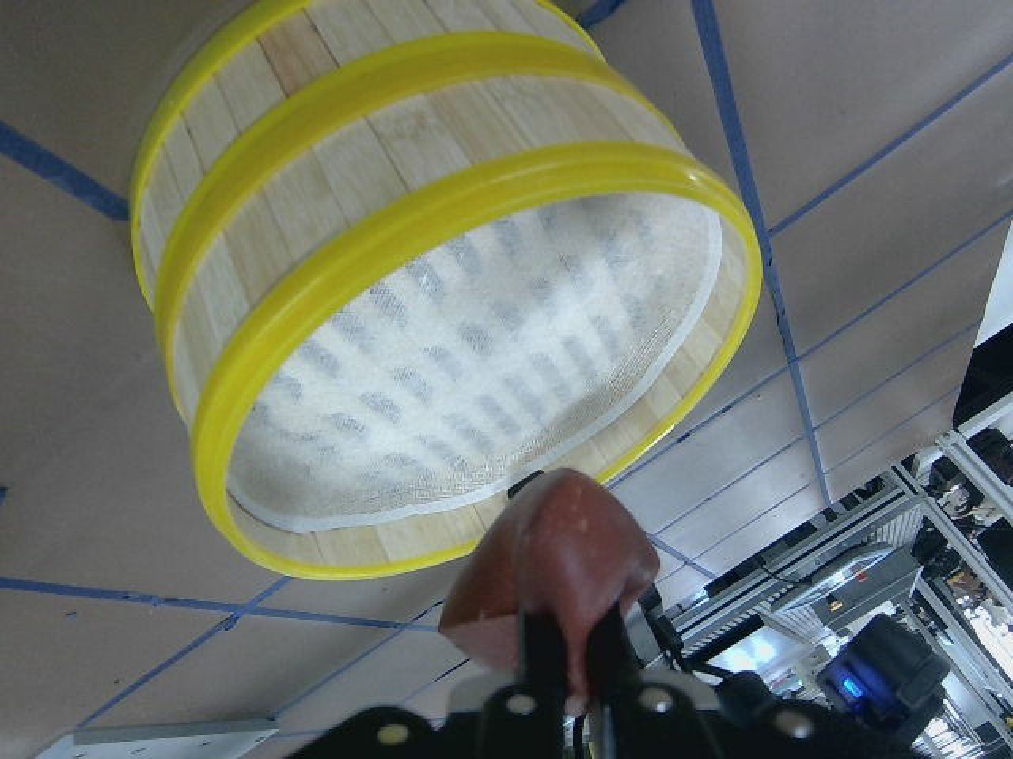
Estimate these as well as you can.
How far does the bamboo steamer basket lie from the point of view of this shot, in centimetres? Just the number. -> 20.7
